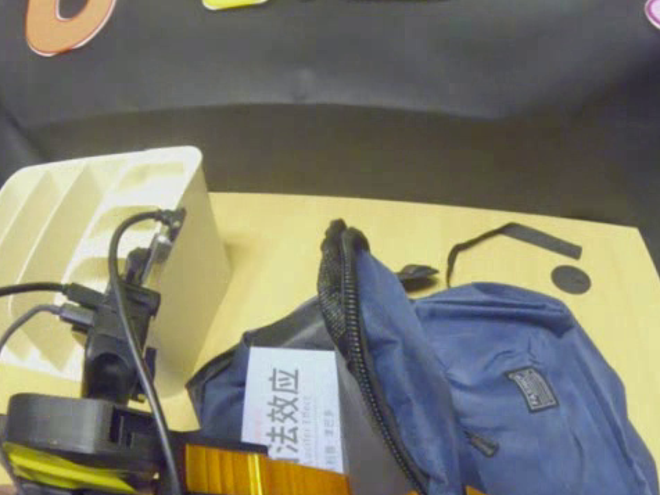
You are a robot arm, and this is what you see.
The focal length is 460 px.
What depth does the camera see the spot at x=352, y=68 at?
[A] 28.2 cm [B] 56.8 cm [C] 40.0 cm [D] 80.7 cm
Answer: [B] 56.8 cm
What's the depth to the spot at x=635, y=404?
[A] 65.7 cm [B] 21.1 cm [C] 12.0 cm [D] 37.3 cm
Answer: [D] 37.3 cm
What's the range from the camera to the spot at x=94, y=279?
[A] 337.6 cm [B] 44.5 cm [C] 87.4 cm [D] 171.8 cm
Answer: [B] 44.5 cm
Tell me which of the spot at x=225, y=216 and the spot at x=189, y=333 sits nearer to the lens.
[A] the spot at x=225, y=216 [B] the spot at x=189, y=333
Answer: [B] the spot at x=189, y=333
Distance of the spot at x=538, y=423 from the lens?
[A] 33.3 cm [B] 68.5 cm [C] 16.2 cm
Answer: [A] 33.3 cm
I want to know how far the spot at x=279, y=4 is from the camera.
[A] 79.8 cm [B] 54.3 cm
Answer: [B] 54.3 cm
